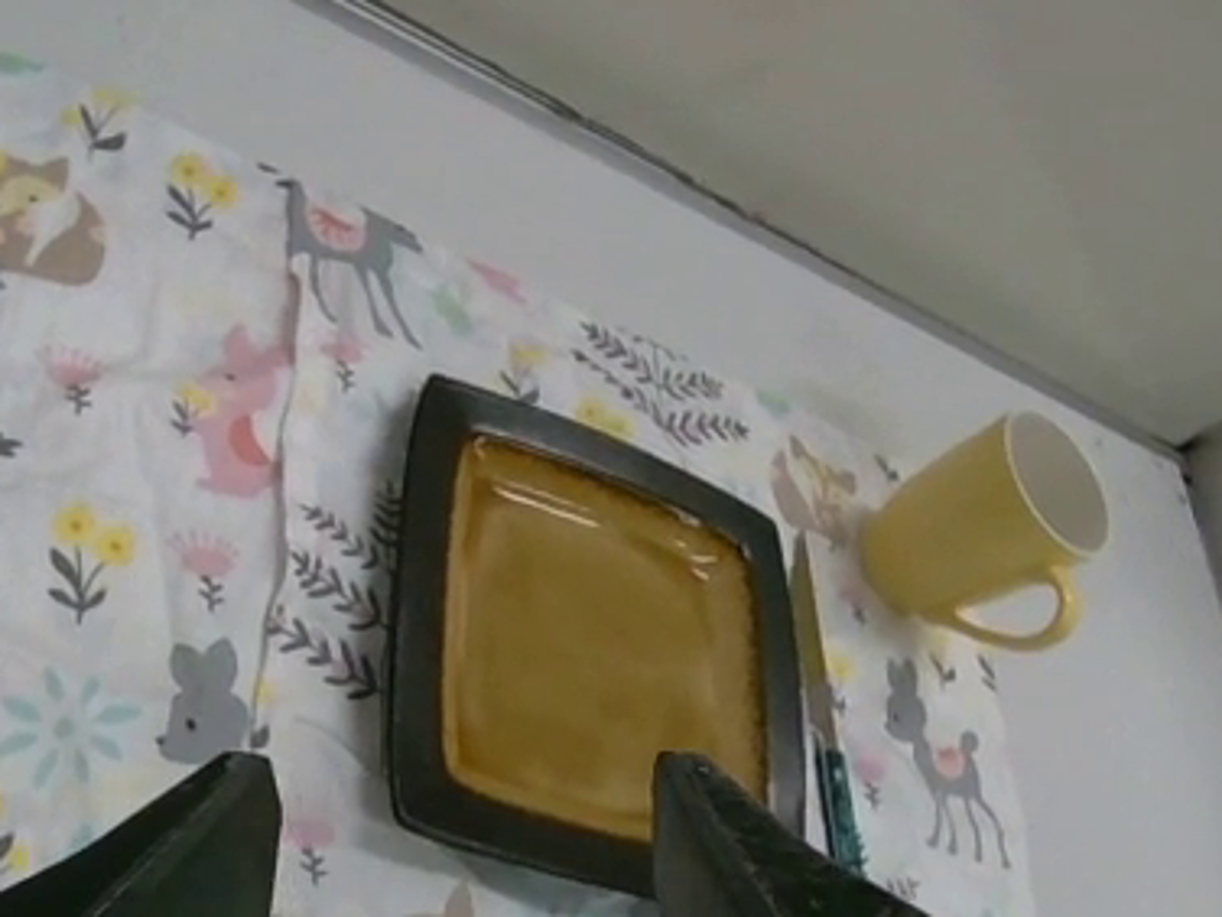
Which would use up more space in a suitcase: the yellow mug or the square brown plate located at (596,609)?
the square brown plate
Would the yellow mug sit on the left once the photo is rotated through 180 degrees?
yes
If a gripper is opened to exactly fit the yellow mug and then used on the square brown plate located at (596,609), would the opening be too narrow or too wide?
too narrow
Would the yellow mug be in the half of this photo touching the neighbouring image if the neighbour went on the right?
yes
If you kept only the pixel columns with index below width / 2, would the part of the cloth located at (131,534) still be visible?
yes
